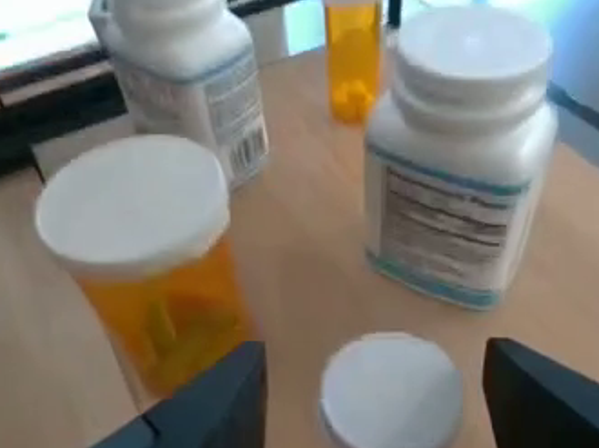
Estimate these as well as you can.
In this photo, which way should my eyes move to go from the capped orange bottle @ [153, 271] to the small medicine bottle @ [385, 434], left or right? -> Right.
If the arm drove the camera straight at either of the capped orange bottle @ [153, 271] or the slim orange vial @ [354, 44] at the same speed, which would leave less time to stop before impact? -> The capped orange bottle.
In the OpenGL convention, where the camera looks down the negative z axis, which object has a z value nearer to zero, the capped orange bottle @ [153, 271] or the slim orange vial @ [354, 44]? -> The capped orange bottle.
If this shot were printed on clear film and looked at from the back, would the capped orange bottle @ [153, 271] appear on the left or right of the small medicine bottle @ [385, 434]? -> Right.
